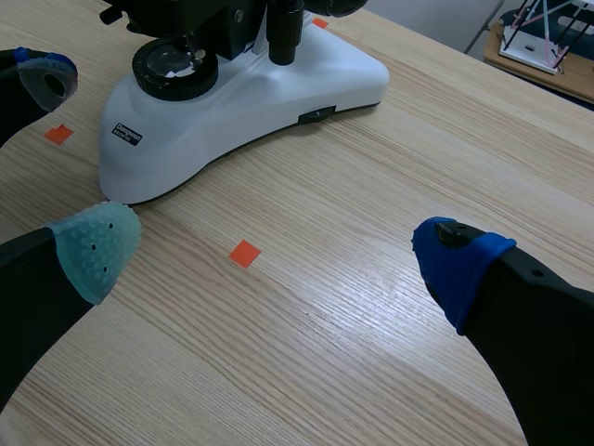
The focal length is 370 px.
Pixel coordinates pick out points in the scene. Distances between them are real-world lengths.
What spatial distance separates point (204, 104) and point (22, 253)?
0.757 ft

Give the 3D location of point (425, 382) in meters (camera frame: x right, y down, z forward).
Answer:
(0.091, 0.119, 0.267)

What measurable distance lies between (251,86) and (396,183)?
163 mm

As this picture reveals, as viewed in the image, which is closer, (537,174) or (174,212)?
(174,212)

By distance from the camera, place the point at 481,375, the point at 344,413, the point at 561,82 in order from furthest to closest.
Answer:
1. the point at 561,82
2. the point at 481,375
3. the point at 344,413

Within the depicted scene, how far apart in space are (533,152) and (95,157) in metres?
0.449

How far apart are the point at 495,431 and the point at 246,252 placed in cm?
22.7

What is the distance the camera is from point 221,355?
0.857 ft

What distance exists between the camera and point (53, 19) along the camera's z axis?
0.414 m

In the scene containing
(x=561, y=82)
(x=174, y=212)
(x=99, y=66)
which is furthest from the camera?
(x=561, y=82)

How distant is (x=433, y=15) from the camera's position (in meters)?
1.251

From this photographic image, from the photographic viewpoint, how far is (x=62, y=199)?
1.005ft

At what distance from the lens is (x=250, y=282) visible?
0.950 feet

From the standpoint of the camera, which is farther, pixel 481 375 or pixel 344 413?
pixel 481 375

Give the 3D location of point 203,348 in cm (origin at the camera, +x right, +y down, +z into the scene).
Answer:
(-7.2, 9.2, 26.2)

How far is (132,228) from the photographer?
0.106m

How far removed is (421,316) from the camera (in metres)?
0.291

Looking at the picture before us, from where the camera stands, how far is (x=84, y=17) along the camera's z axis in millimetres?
421

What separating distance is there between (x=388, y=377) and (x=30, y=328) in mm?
242

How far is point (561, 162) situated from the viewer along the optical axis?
393 millimetres

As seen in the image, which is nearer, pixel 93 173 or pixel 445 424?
pixel 445 424

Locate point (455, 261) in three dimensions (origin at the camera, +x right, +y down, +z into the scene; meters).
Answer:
(0.040, 0.011, 0.095)

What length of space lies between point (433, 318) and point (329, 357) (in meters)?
0.092
